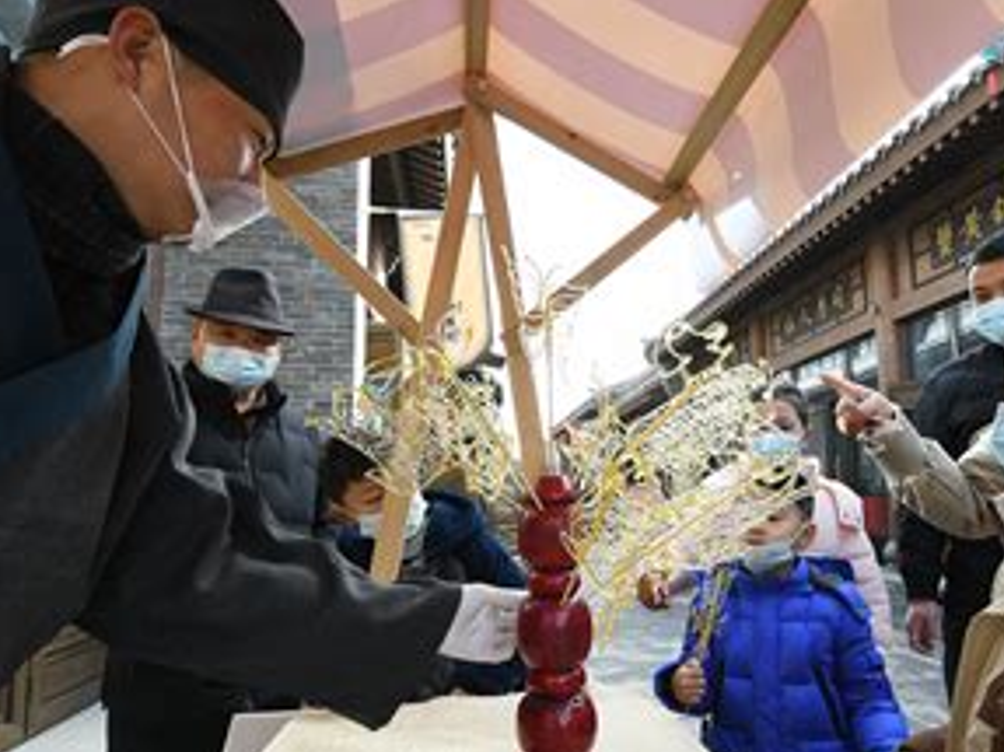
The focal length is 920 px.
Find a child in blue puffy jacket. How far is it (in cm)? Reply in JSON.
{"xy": [785, 676], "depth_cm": 149.3}
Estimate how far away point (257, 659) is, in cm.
98.3
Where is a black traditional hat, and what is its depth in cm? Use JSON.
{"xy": [187, 1], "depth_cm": 88.1}
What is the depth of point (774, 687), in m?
1.498
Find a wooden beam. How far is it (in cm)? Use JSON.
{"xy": [425, 334], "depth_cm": 139.5}
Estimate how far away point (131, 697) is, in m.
1.545
